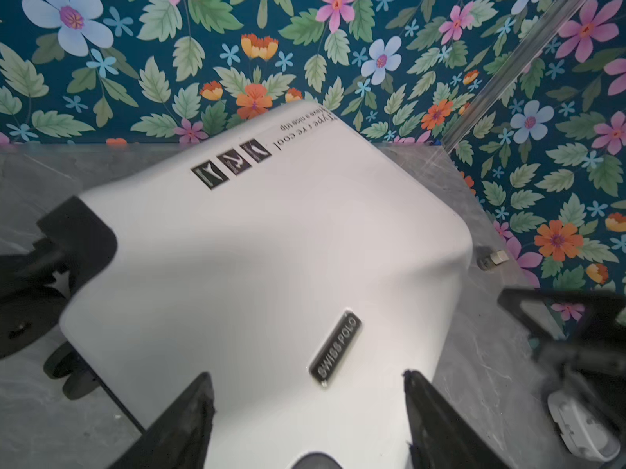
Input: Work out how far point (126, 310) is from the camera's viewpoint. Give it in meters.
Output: 0.166 meters
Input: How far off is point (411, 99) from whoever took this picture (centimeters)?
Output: 64.5 centimeters
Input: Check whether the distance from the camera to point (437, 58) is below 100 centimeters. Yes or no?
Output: yes
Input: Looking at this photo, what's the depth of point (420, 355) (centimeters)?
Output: 22.3 centimeters
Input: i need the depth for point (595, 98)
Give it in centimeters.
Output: 52.7 centimeters
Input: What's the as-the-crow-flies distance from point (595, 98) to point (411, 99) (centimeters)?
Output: 35.1 centimeters
